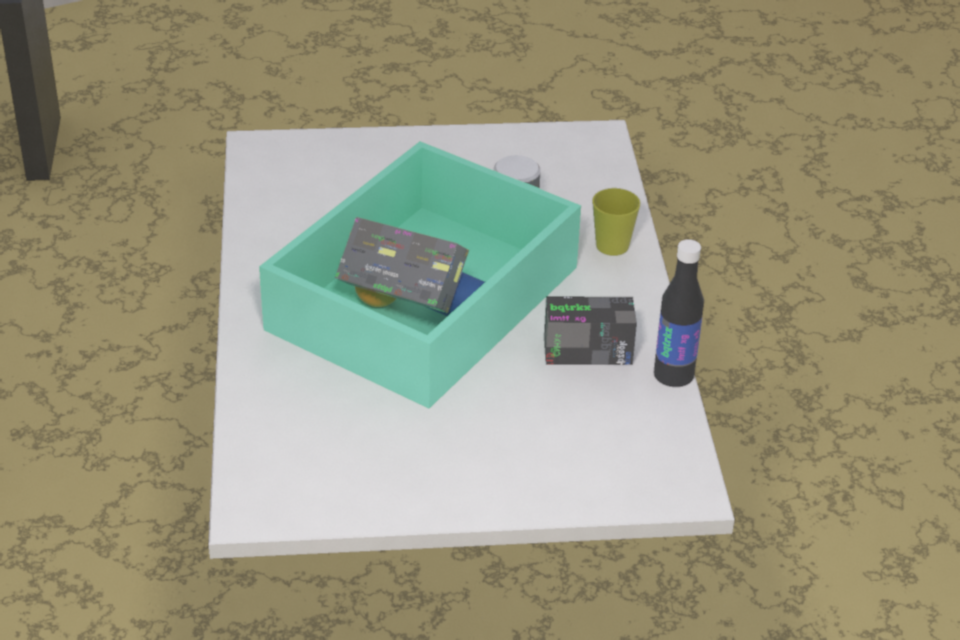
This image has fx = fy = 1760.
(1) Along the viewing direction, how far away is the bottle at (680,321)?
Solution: 8.0 ft or so.
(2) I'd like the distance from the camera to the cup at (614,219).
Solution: The cup at (614,219) sits about 8.9 ft away.
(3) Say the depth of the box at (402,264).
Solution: Looks like 8.3 ft.
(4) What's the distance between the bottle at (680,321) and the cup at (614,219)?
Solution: Estimated: 1.0 ft.
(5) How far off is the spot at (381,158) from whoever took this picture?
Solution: It's about 9.7 ft away.
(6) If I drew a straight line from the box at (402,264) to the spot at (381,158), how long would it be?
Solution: Close to 1.6 ft.
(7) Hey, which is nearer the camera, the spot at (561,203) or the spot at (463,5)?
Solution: The spot at (561,203) is the nearer one.
